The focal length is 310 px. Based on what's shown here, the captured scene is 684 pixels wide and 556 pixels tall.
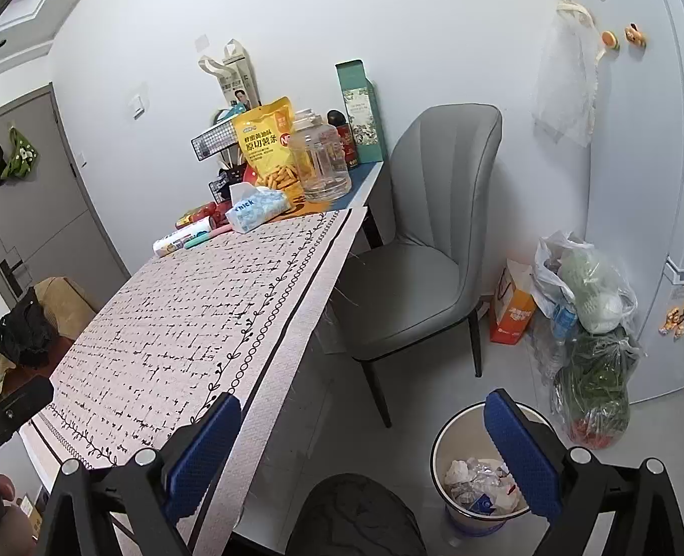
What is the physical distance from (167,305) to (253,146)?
53.0 cm

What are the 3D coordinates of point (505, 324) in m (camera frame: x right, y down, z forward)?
(0.629, 0.170, 1.067)

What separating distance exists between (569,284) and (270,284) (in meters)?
0.838

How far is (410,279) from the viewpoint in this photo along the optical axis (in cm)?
91.1

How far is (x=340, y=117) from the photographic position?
88.8 centimetres

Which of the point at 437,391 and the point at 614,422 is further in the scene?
the point at 437,391

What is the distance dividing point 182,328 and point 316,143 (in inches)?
19.53

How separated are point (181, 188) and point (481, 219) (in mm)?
1386

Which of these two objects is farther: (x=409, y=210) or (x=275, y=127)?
(x=409, y=210)

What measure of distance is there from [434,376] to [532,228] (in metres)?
0.700

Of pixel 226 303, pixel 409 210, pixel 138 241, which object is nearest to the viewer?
pixel 226 303

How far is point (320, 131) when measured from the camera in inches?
26.39

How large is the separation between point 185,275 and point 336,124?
63.1 cm

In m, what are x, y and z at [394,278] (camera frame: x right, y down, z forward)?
(0.160, -0.001, 0.935)

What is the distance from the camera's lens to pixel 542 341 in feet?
3.071

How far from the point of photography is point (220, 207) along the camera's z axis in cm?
90.1

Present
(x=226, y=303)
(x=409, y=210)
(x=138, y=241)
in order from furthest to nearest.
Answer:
(x=138, y=241) > (x=409, y=210) > (x=226, y=303)

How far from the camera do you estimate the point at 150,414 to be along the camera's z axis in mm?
301

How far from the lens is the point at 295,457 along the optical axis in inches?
39.29

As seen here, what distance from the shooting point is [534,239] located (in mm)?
1049

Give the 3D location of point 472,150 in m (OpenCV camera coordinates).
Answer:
(0.296, -0.303, 0.631)

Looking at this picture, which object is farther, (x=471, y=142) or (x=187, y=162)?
(x=187, y=162)

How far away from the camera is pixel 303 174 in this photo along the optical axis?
0.725 meters
